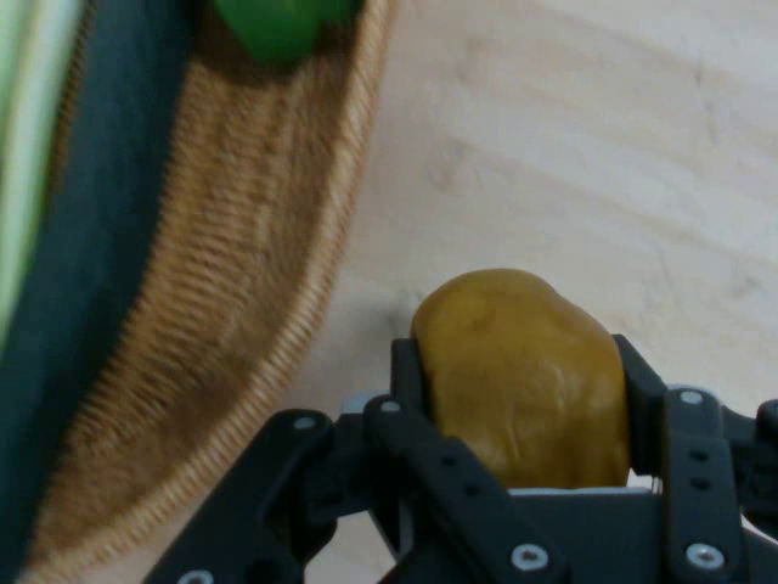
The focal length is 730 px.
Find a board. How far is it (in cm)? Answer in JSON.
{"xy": [607, 145], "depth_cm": 31.9}
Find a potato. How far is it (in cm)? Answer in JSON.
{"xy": [522, 371], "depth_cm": 16.4}
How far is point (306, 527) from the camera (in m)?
0.14
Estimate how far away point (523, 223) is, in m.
0.32
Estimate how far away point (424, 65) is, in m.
0.33
